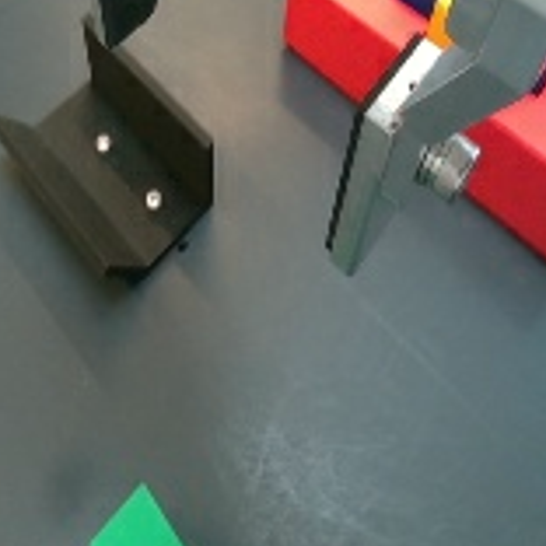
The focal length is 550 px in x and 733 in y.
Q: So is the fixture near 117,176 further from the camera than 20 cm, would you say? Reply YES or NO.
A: YES.
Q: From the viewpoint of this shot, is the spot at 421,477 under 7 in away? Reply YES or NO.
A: NO.
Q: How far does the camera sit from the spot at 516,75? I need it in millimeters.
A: Approx. 91 mm.
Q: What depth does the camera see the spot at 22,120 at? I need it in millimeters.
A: Approx. 369 mm.
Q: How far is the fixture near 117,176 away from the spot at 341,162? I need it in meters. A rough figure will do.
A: Approx. 0.15 m.
